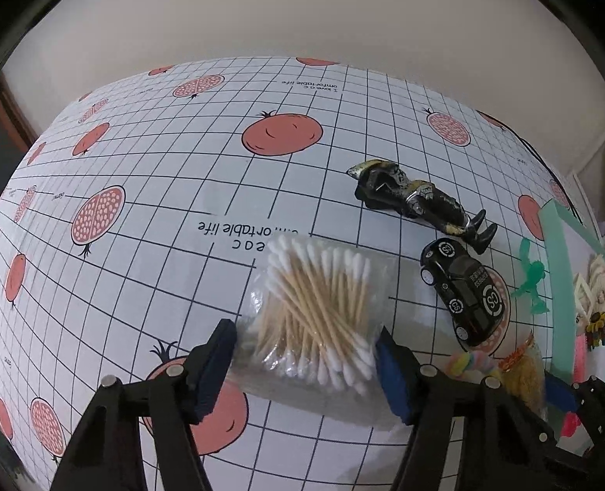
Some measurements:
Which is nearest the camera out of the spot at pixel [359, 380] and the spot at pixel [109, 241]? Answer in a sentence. The nearer one is the spot at pixel [359, 380].
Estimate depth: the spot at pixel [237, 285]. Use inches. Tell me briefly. Roughly 5.2 in.
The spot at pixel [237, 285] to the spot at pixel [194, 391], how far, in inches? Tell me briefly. Best guess: 3.0 in.
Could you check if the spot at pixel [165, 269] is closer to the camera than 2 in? no
